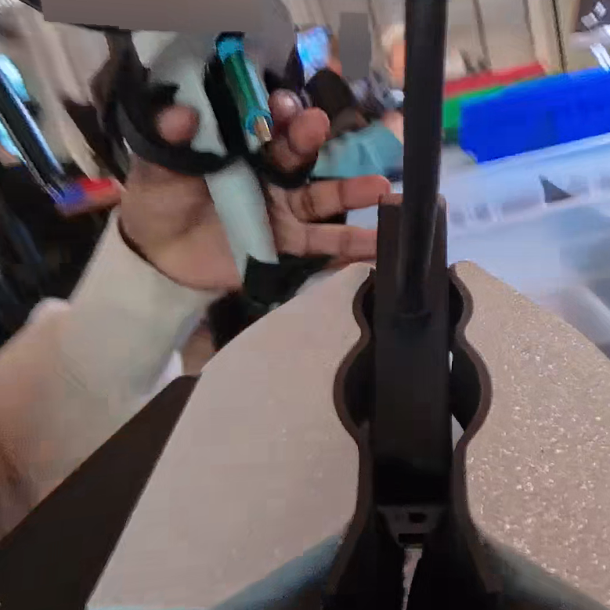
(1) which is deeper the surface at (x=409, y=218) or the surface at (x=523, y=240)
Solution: I'd go with the surface at (x=523, y=240).
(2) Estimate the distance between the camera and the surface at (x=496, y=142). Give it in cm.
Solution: Maybe 92.2 centimeters.
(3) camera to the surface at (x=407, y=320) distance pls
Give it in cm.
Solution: 10.7 centimeters or so.
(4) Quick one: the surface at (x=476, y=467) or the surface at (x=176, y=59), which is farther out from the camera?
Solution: Probably the surface at (x=176, y=59).
